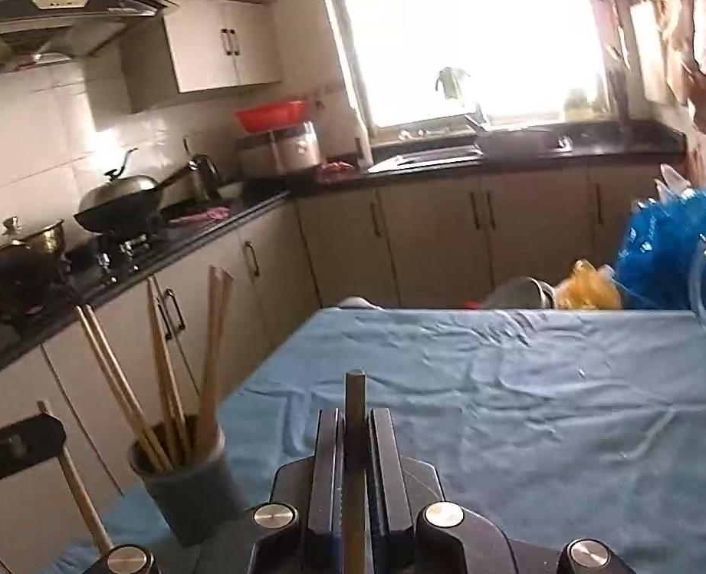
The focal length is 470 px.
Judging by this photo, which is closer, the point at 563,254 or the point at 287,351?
the point at 287,351

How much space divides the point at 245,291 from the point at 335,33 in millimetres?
1329

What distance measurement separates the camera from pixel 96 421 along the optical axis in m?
1.01

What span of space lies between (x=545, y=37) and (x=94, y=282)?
1941 mm

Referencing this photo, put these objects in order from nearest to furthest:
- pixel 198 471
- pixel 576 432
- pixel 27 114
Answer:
1. pixel 198 471
2. pixel 576 432
3. pixel 27 114

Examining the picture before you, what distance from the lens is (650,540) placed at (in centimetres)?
26.1

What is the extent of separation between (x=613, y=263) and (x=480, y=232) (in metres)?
0.47

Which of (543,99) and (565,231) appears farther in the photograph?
(543,99)

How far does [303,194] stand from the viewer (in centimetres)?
179.7

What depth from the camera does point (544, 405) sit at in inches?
17.43

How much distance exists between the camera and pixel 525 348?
55.0 centimetres

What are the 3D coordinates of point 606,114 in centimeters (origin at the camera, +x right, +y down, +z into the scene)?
(106.2, -72.6, 167.3)

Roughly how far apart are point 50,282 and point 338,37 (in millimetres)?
1665

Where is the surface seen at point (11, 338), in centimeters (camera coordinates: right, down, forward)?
(-76.5, 11.1, 85.0)

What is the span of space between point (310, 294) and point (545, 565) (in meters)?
1.86

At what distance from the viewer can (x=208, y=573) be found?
61 millimetres

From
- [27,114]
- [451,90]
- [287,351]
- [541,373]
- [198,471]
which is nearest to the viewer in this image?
[198,471]

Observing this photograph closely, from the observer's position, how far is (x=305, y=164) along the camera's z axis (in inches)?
70.01

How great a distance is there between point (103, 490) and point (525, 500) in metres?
1.07

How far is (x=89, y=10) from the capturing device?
1.02 metres

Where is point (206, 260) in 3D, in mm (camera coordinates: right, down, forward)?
(-446, -82, 1390)

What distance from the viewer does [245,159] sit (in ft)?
5.94

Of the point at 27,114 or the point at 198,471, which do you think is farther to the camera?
the point at 27,114
